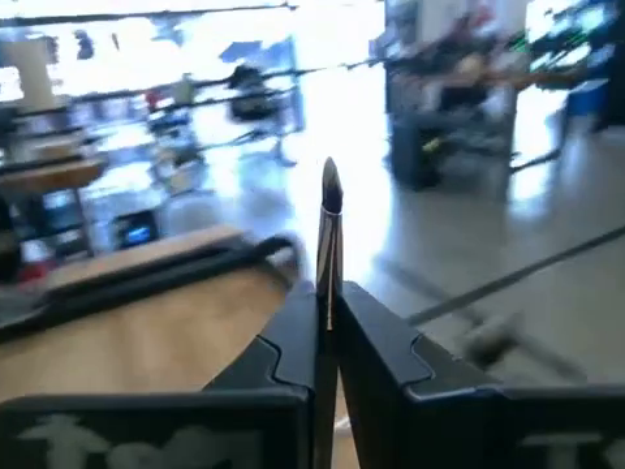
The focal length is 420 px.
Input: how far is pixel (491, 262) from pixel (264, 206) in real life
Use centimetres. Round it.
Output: approximately 168 cm
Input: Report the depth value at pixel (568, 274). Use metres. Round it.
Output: approximately 2.08 m
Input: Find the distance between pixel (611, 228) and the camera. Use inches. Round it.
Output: approximately 98 in
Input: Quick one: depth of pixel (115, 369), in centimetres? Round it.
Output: approximately 42 cm
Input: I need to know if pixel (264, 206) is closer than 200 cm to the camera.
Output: nope
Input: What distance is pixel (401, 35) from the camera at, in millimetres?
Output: approximately 3838 mm
